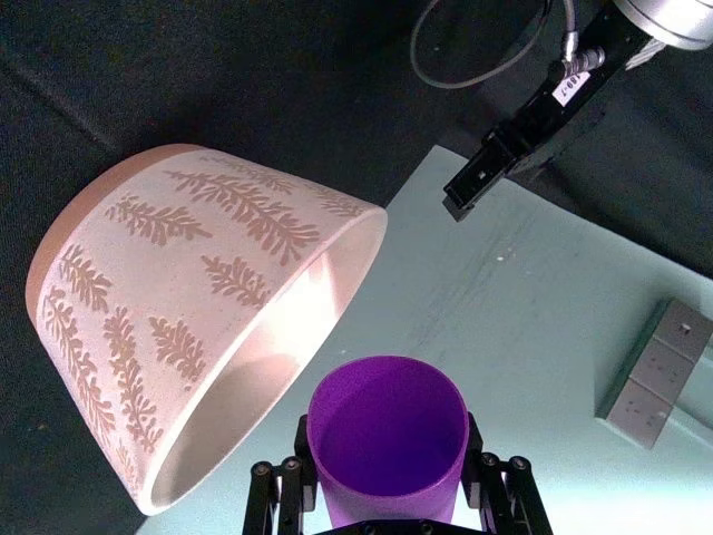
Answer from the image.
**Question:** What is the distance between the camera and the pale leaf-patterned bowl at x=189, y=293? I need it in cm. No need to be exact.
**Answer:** roughly 11 cm

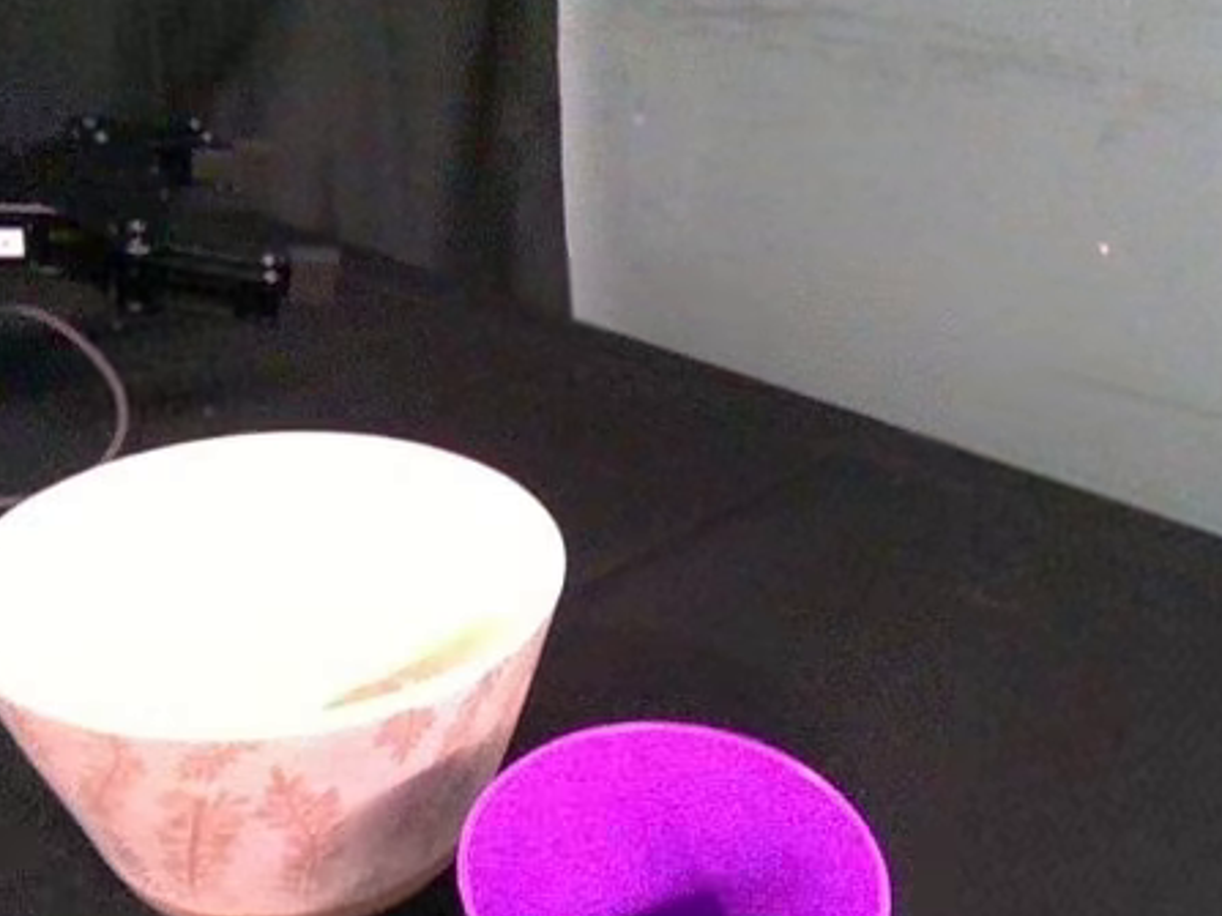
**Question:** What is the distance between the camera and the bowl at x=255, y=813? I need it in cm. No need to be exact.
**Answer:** roughly 20 cm

